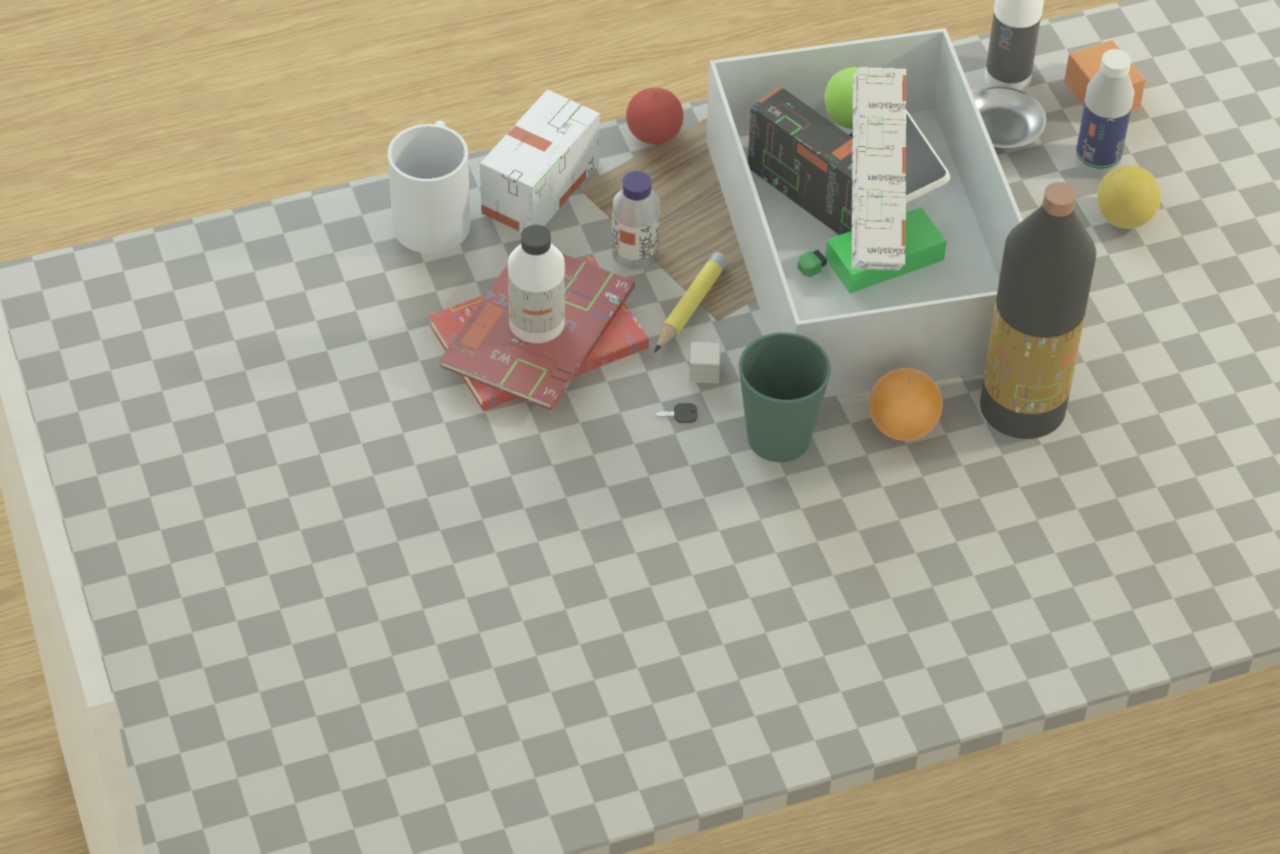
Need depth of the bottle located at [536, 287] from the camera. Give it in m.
approx. 3.07 metres
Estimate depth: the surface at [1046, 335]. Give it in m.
approx. 2.97 metres
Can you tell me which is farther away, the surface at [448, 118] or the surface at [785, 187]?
the surface at [448, 118]
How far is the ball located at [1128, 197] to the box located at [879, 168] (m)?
approx. 0.30 metres
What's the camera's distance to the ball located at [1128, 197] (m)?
approx. 3.23 metres
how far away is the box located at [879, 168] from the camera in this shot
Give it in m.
approx. 3.10 metres
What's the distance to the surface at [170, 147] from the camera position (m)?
approx. 4.59 metres
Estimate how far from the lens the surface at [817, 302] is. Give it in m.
approx. 3.20 metres
